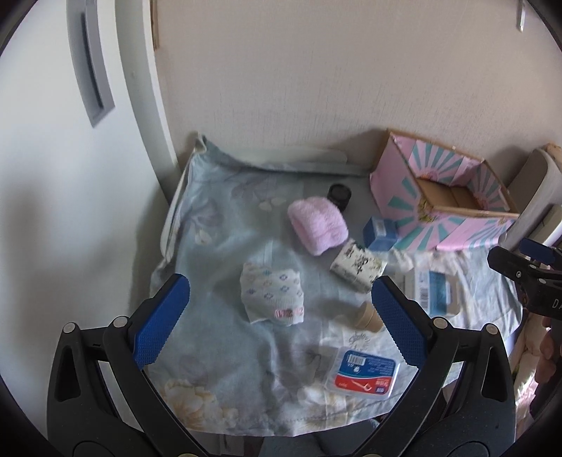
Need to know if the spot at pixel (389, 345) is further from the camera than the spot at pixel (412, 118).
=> No.
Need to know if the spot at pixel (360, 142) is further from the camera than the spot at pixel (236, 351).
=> Yes.
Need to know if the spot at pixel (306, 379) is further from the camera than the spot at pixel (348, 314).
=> No.
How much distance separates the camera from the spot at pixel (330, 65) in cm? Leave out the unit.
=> 25.2
